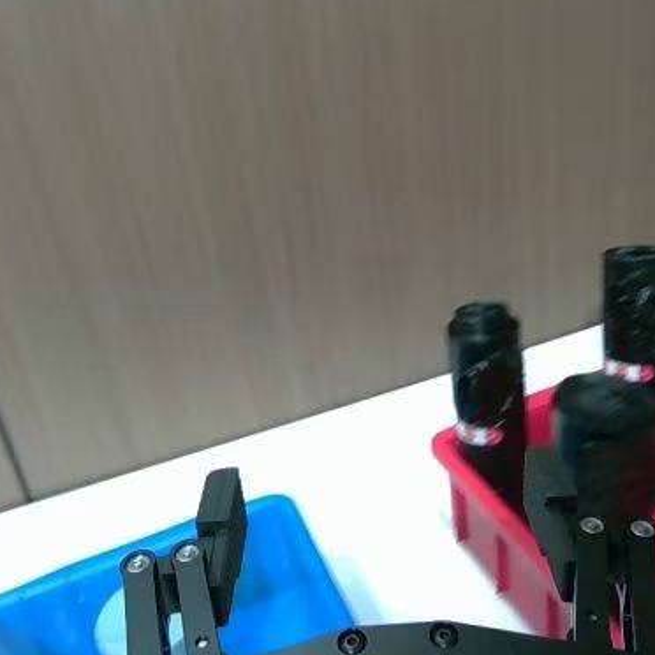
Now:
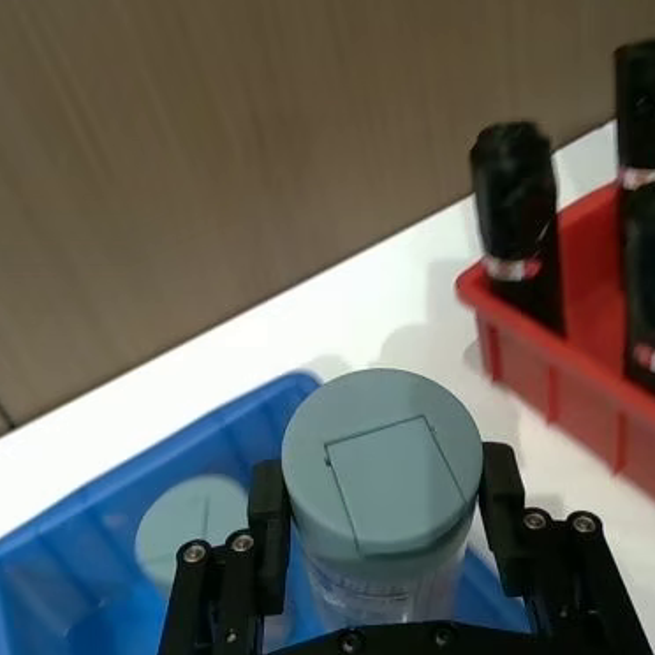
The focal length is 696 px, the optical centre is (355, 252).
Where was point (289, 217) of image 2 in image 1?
[310, 352]
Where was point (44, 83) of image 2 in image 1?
[118, 209]
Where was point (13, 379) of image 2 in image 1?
[38, 450]
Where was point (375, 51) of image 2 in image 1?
[409, 219]
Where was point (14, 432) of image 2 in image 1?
[29, 505]
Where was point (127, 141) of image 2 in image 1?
[177, 265]
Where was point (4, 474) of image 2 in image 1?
[8, 541]
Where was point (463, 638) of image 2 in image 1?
on the gripper
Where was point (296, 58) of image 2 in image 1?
[335, 216]
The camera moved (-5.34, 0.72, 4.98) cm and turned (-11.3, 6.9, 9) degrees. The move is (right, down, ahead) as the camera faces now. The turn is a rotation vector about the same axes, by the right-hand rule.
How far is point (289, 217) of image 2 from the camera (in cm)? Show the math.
Same point in image 1: (310, 352)
Lens distortion: small
With the camera's turn undone = (310, 352) rotated by (11.3, -6.9, -9) degrees = (231, 227)
Parallax in x = 231 - 289 = -58 px
Pixels from centre = 231 - 355 = -124 px
Depth = (focal length * move right - pixels from centre * move ahead) / parallax = (696 * (-5.34) - (-124) * 4.98) / (-58) = (-3716.64 - (-617.52)) / (-58) = -3099.12 / (-58) = 53.4 cm
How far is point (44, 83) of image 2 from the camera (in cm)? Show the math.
Same point in image 1: (118, 209)
Lens distortion: small
With the camera's turn undone = (118, 209) rotated by (11.3, -6.9, -9) degrees = (-4, 110)
Parallax in x = -4 - 44 = -48 px
Pixels from centre = -4 - 355 = -359 px
Depth = (focal length * move right - pixels from centre * move ahead) / parallax = (696 * (-5.34) - (-359) * 4.98) / (-48) = (-3716.64 - (-1787.82)) / (-48) = -1928.82 / (-48) = 40.2 cm
